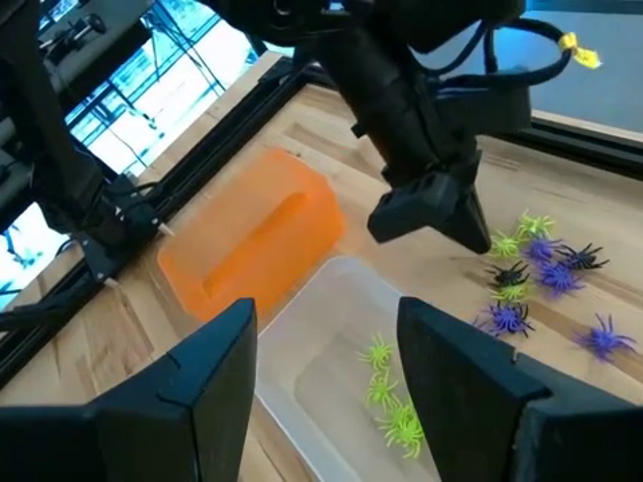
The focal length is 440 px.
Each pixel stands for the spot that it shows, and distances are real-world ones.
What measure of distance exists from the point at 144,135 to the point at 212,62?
68.3 centimetres

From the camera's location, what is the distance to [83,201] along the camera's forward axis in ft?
1.683

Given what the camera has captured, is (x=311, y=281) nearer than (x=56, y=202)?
Yes

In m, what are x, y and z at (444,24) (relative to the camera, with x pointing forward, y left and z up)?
(0.269, -0.074, 0.132)

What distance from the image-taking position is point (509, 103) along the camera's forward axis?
0.294 meters

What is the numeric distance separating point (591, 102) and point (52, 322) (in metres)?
1.654

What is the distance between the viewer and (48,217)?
51.4cm

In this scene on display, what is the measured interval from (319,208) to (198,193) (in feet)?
0.927

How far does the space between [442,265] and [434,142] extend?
0.396ft

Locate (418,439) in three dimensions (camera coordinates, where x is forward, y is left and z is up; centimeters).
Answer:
(31.3, -6.9, -14.2)

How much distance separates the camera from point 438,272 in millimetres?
385

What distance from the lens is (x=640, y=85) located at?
1441mm

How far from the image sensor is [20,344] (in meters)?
0.594

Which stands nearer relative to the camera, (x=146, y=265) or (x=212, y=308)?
(x=212, y=308)

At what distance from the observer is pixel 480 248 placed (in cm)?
36.0

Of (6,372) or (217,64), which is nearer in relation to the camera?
(6,372)

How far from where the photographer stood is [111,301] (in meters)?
0.580
